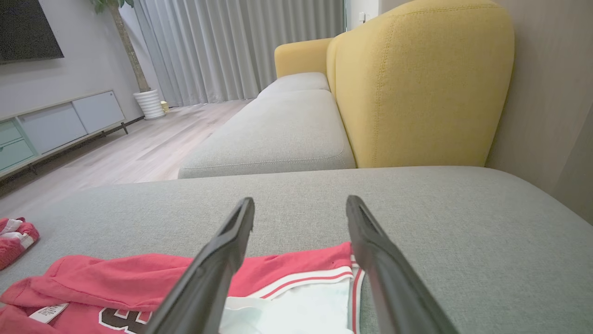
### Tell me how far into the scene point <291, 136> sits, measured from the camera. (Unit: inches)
29.1 in

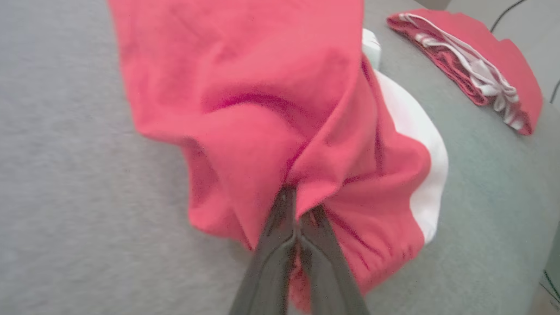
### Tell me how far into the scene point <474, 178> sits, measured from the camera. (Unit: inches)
8.2 in

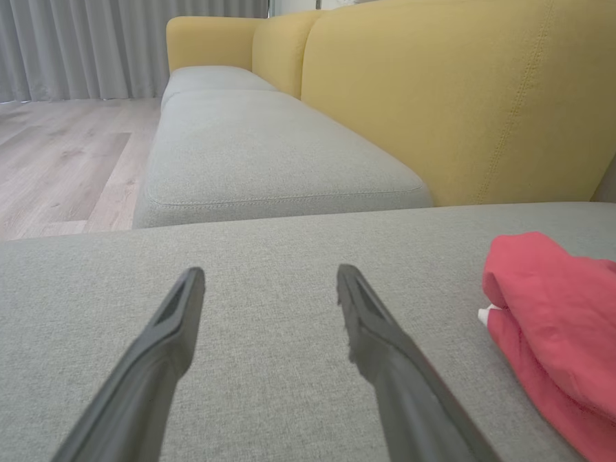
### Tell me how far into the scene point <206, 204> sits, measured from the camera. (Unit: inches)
21.0 in

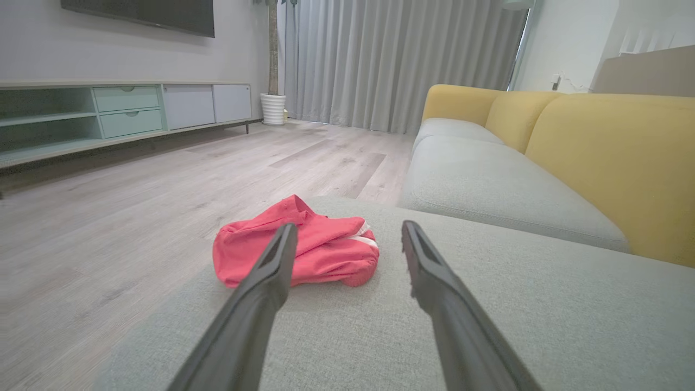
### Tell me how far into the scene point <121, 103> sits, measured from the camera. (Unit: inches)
61.9 in

